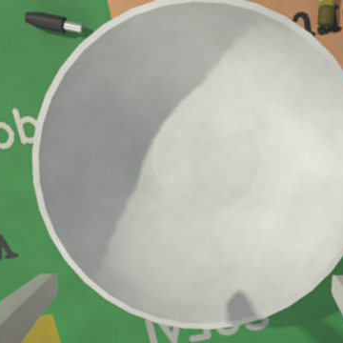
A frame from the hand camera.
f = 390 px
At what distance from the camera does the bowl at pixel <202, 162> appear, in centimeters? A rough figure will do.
23 cm
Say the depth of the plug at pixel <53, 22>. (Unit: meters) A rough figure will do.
0.23 m
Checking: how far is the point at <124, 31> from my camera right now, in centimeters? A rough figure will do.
19 cm
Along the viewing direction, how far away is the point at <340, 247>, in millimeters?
184 mm
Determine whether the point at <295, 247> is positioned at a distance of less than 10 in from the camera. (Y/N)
Y
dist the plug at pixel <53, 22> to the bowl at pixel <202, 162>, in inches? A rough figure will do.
5 in
